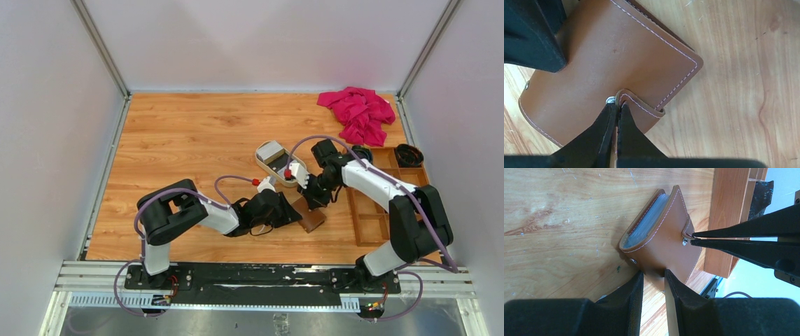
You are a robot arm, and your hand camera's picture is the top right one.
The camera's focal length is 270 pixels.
- Tell which is farther away: pixel (742, 1) or pixel (690, 154).
A: pixel (742, 1)
B: pixel (690, 154)
- B
- Tell which is farther away: pixel (741, 38) or pixel (621, 22).
A: pixel (741, 38)
B: pixel (621, 22)
- A
- Tell which is farther away: pixel (580, 80) or pixel (523, 9).
A: pixel (580, 80)
B: pixel (523, 9)
- A
